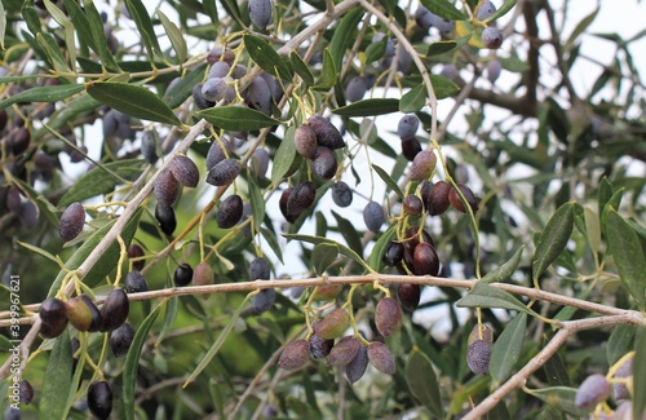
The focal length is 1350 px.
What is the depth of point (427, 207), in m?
0.634
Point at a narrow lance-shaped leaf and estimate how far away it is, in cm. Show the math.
Pixel: (132, 101)
Edges: (85, 84), (181, 122)
Apparent size = √((181 − 85)² + (122 − 84)²) = 103 px
True size ≈ 4.7 cm
Depth = focal length × true size / apparent size = 1350 × 4.7 / 103 = 61.6 cm
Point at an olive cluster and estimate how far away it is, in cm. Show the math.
Pixel: (346, 344)
Edges: (278, 359), (398, 327)
Apparent size = √((398 − 278)² + (359 − 327)²) = 124 px
True size ≈ 5.6 cm
Depth = focal length × true size / apparent size = 1350 × 5.6 / 124 = 61.0 cm
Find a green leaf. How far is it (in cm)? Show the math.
Pixel: (136, 362)
Edges: (125, 418), (156, 305)
Apparent size = √((156 − 125)² + (418 − 305)²) = 117 px
True size ≈ 5.4 cm
Depth = focal length × true size / apparent size = 1350 × 5.4 / 117 = 62.3 cm
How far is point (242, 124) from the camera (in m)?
0.618
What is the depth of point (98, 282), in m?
0.642
